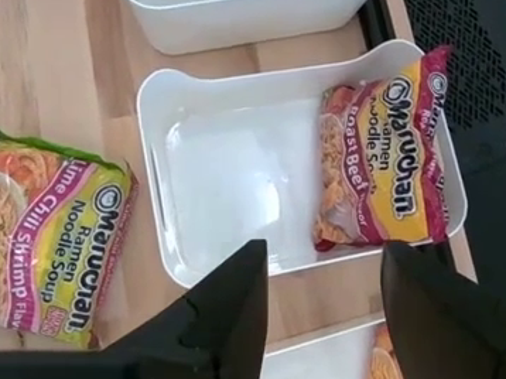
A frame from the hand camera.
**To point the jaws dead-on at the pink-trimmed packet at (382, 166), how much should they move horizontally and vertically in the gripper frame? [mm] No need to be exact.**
51 mm right, 37 mm down

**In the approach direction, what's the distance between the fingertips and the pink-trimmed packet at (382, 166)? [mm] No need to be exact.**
180 mm

